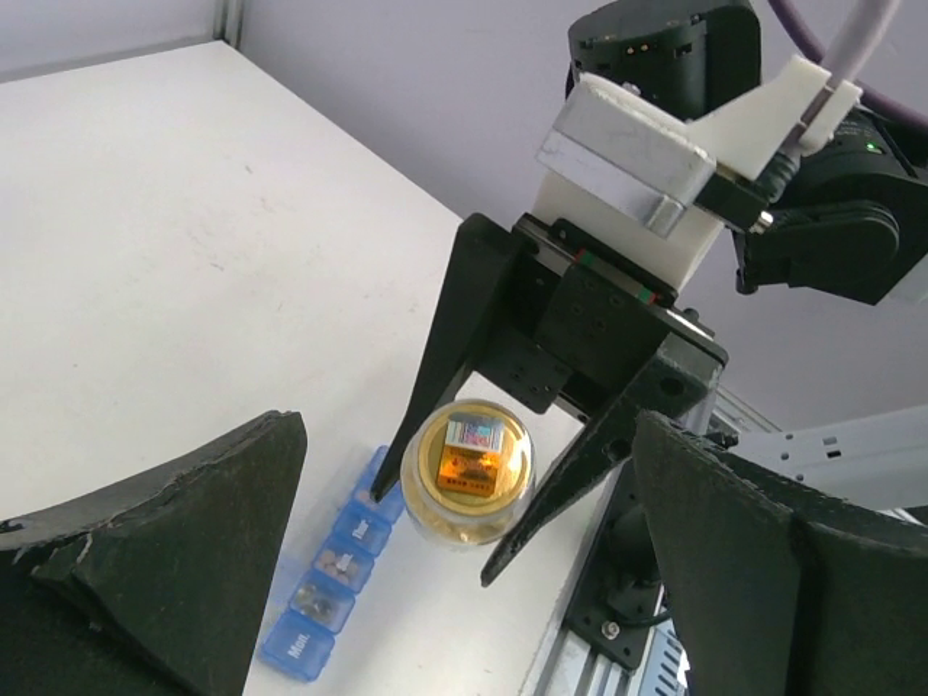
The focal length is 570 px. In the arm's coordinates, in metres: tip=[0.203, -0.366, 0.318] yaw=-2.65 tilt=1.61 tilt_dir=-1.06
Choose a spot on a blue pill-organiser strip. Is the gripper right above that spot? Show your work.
Blue pill-organiser strip: pixel (297, 645)
Spot straight below the gripper: (280, 664)
Error right in the image ~ 0.007 m
Error up in the image ~ 0.011 m
Image right, in the arm's axes = (cos(yaw), sin(yaw)) = (cos(-2.65), sin(-2.65)) = (-0.882, -0.472)
Image up, in the arm's axes = (-sin(yaw), cos(yaw)) = (0.472, -0.882)
Move = error right * image right + error up * image up = 0.007 * (-0.882, -0.472) + 0.011 * (0.472, -0.882) = (-0.001, -0.013) m
Goal = tip + move = (0.203, -0.366) + (-0.001, -0.013) = (0.202, -0.379) m
Distance to move = sqrt((-0.001)**2 + (-0.013)**2) = 0.013 m
Lined up (within 0.02 m)? 0.013 < 0.02, so yes
